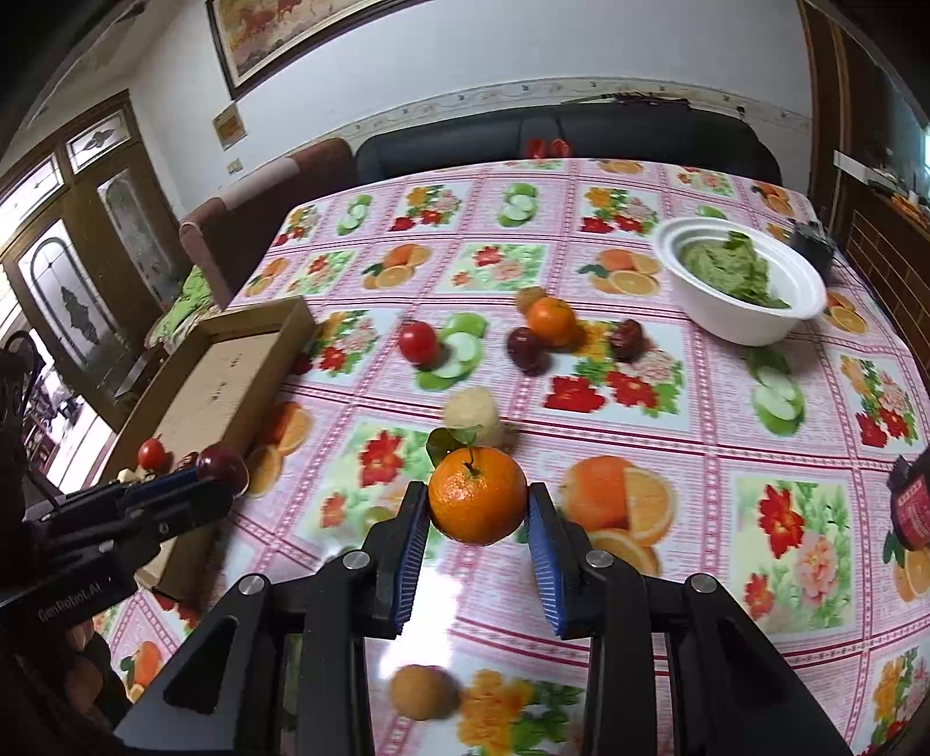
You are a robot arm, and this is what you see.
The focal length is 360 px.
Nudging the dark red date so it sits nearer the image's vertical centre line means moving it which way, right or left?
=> Left
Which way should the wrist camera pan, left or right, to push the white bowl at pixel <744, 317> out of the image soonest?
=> Left
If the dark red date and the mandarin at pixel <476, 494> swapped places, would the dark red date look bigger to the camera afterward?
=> Yes
